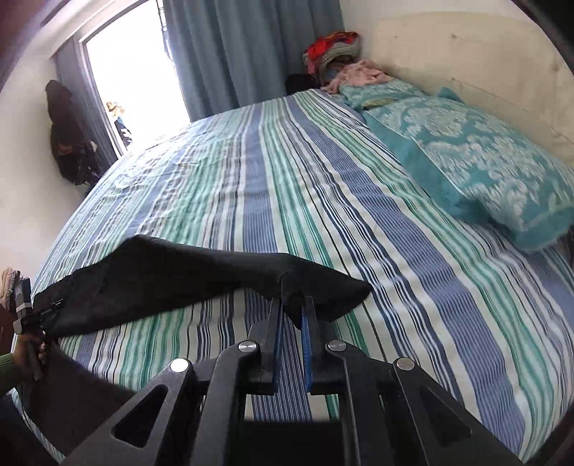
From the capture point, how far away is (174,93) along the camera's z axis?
6.594 ft

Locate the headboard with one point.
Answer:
(466, 54)

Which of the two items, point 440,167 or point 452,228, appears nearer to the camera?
point 452,228

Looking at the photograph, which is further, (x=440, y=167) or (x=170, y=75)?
(x=170, y=75)

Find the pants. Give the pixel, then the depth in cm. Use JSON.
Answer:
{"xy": [179, 283], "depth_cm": 26.9}

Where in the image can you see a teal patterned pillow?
(484, 161)

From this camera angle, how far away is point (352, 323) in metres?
0.217

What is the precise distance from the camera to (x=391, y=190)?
0.362 metres

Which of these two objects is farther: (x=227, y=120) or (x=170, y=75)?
(x=170, y=75)

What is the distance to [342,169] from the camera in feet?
1.491

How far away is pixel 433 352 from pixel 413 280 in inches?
3.68

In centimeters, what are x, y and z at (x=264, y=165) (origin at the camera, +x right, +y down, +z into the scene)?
(-6.5, -20.8, 53.7)

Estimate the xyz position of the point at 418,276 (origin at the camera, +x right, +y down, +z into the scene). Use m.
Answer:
(0.157, 0.036, 0.236)

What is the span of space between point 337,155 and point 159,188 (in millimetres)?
528

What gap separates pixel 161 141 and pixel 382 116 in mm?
1255

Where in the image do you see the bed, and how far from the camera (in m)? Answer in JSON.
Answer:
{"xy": [323, 179], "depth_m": 0.433}

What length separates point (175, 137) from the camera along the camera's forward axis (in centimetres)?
104.5

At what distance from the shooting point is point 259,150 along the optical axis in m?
0.622

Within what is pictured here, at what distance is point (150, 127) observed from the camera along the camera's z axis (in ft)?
7.639

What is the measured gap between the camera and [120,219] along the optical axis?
0.498 metres

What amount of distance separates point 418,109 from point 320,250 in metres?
0.491
